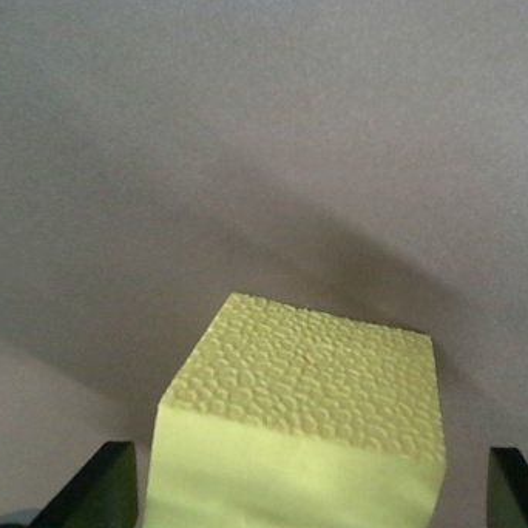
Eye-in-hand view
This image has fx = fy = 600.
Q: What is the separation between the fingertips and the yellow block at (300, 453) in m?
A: 0.049
